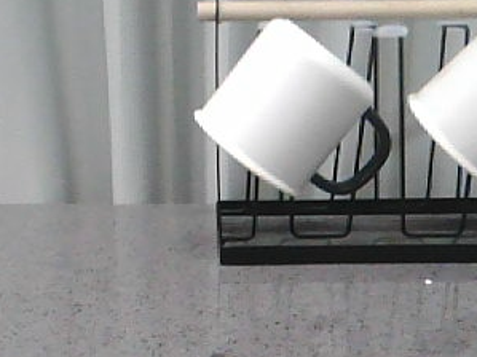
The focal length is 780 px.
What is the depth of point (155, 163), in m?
0.724
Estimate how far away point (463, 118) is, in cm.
50.4
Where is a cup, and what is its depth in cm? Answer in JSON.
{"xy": [283, 110], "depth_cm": 48.8}
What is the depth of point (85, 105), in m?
0.721
